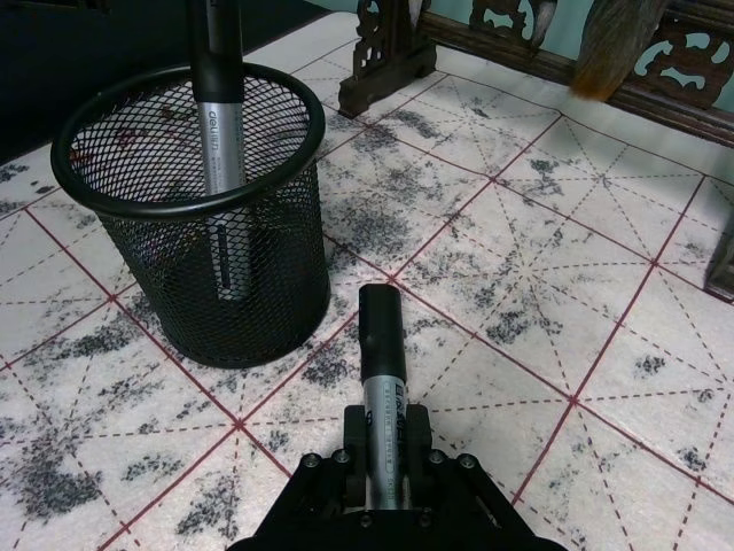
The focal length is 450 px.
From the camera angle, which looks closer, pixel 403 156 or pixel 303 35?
pixel 403 156

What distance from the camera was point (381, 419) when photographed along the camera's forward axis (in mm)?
152

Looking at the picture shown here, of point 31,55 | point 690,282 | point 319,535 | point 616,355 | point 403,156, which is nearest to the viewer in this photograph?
point 319,535

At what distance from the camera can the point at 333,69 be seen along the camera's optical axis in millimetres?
377

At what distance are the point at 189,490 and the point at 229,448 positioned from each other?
0.067ft

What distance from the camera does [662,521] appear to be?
0.16m

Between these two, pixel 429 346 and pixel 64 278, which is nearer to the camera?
pixel 429 346

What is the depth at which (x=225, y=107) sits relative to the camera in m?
0.17

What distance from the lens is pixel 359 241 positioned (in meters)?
0.25

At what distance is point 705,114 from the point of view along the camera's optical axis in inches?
9.02

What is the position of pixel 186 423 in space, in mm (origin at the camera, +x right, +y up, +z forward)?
(-74, -61, 187)

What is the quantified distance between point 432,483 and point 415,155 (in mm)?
221

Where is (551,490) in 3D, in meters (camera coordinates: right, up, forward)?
(0.071, -0.082, 0.171)

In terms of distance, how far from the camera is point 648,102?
0.780 feet

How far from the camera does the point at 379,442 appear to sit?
14.8cm

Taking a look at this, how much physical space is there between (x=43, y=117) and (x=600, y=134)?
1.329ft

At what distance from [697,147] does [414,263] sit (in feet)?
0.75

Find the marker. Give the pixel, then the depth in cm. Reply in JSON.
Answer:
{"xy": [383, 385], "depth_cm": 15.8}

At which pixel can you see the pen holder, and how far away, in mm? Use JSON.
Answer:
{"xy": [195, 218], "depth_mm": 130}
